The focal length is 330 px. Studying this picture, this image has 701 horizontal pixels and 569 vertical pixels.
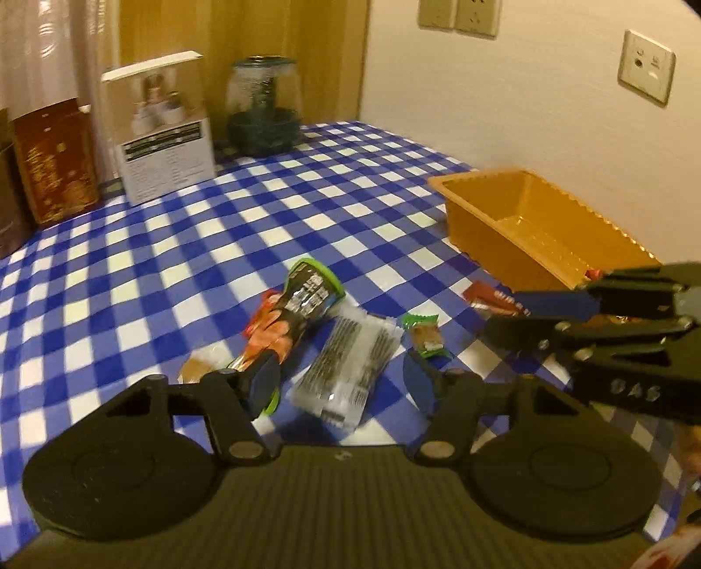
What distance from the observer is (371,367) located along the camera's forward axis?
0.196 meters

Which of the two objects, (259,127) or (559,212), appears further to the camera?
(259,127)

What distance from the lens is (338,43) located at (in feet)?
1.816

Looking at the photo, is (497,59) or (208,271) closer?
(208,271)

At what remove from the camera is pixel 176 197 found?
386 millimetres

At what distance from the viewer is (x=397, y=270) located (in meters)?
0.303

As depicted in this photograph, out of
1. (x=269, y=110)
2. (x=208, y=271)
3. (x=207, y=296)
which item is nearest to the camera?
(x=207, y=296)

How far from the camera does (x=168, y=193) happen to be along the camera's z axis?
39.8cm

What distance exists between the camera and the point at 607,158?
0.334 meters

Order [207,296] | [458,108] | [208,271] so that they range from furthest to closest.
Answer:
[458,108]
[208,271]
[207,296]

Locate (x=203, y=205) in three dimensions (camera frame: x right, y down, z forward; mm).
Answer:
(-170, -88, 374)

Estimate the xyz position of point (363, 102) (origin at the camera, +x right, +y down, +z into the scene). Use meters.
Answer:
(0.052, -0.402, 0.678)

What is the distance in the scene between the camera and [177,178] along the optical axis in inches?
15.54

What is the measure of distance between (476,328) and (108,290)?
0.334 meters

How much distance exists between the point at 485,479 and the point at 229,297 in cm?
24.7

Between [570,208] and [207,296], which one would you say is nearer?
[207,296]

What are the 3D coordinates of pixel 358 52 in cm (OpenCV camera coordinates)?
(3.8, -49.2, 59.7)

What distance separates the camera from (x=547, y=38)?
1.044 ft

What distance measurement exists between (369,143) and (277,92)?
20.9 cm

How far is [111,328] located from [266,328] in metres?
0.145

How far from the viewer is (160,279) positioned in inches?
10.73

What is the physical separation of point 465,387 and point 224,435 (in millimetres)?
65

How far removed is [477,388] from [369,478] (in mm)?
47
